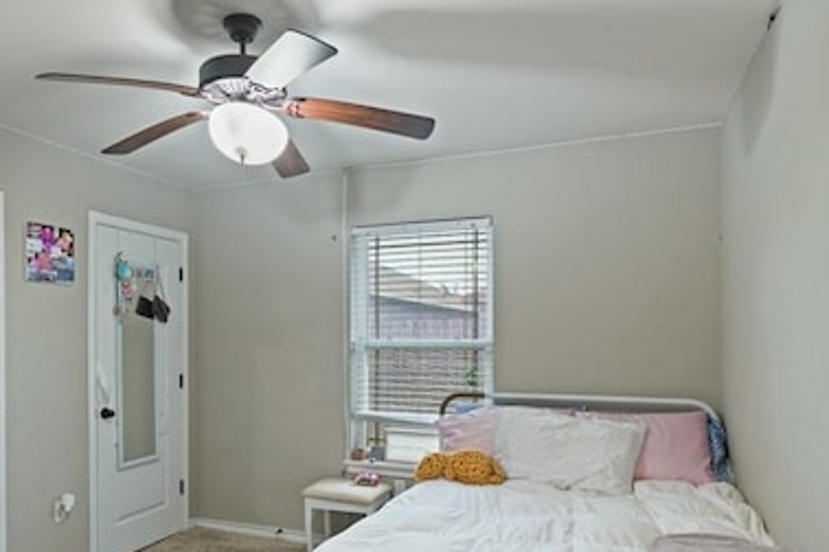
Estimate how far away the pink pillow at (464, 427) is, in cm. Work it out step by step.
Opposite edges: (438, 430), (496, 430)
Actual size ≈ 31.0 cm
Apparent size = 496 − 438 = 58 px
Focal length ≈ 630 px
Depth = focal length × actual size / apparent size = 630 × 31.0 / 58 = 336.7 cm
